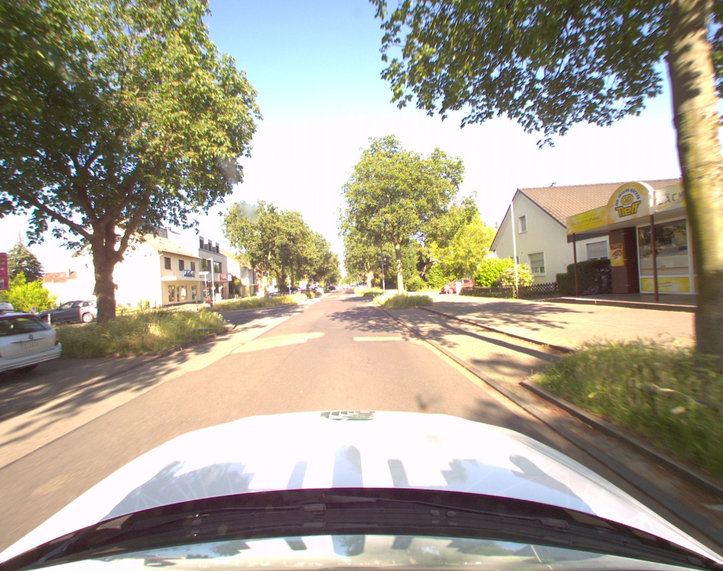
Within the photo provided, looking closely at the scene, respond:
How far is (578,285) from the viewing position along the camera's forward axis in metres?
14.4

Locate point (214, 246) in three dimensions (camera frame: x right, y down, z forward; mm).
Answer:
(-23881, -6282, 53186)

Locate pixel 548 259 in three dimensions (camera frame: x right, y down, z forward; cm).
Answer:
(1101, -156, 2057)

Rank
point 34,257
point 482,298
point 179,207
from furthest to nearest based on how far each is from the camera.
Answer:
point 34,257 → point 482,298 → point 179,207

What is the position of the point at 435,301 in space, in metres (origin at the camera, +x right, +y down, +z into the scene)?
(4.59, 1.02, 21.44)

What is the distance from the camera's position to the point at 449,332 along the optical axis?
10299mm

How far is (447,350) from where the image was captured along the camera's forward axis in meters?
7.61

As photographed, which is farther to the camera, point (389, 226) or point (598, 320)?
point (389, 226)

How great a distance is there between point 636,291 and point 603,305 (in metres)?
2.67

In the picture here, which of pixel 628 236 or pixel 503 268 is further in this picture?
pixel 503 268

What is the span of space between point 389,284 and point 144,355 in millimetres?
72900

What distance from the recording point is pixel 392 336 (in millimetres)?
9932

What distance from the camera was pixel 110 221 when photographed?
1087cm

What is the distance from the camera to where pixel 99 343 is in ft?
28.9

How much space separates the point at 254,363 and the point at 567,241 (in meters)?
18.3

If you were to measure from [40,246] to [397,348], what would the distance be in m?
11.5

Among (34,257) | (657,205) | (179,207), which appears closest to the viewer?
(657,205)

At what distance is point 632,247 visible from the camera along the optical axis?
13.7m

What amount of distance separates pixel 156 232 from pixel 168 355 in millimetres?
9415

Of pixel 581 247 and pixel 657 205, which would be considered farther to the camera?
pixel 581 247

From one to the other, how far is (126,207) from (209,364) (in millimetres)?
5566

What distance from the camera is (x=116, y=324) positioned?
9.90 m

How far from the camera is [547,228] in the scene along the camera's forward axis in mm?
20425
